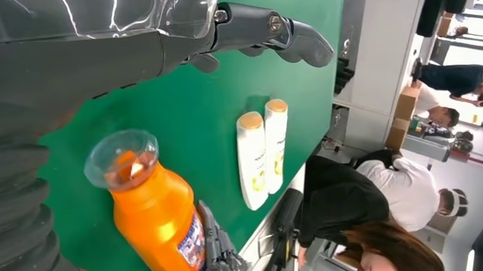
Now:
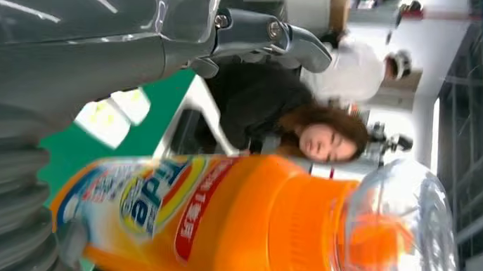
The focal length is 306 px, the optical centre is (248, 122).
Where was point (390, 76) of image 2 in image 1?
[443, 209]
